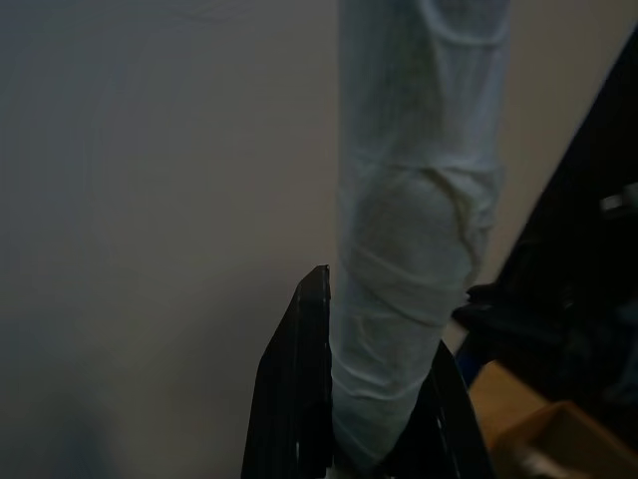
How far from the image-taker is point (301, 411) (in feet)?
0.20

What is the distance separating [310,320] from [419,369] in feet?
0.08

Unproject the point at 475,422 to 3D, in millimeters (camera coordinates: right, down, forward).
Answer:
(25, 30, 65)

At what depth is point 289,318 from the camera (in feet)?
0.26

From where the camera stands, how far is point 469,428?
6.3 centimetres

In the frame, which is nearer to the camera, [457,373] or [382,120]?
[382,120]

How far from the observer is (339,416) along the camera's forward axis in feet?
0.21

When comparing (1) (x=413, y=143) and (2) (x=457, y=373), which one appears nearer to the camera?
(1) (x=413, y=143)

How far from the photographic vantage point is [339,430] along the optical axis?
64 mm

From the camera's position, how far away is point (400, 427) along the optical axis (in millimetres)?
64

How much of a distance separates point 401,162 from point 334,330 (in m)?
0.03

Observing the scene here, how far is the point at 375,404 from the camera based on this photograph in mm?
60

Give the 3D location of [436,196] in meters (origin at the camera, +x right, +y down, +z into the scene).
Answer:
(0.015, -0.006, 0.053)

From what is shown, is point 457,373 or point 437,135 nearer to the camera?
point 437,135

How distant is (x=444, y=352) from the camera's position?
74 mm

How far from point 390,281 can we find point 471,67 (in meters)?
0.03

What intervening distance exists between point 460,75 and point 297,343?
0.163 ft

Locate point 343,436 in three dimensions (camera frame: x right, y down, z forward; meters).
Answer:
(0.003, 0.032, 0.064)

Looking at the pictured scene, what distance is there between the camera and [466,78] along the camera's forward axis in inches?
1.87

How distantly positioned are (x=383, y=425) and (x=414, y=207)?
3.4 cm
